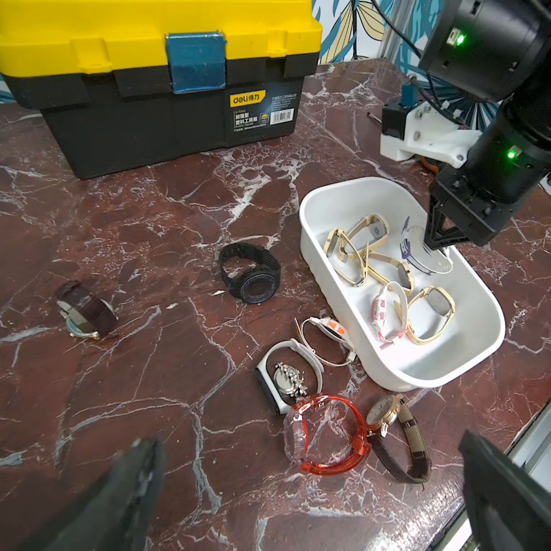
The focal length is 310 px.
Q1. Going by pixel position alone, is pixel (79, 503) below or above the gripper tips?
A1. below

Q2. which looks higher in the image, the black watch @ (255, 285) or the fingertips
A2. the black watch @ (255, 285)

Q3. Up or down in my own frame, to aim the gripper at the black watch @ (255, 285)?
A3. down

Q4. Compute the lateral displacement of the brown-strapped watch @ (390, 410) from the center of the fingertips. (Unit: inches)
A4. right: 2.9 inches

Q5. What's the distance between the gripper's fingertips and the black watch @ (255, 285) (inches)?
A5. 9.8 inches

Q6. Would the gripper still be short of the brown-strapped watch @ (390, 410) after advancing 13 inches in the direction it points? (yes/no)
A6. no

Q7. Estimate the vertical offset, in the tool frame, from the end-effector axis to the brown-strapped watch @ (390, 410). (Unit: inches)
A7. down: 5.7 inches

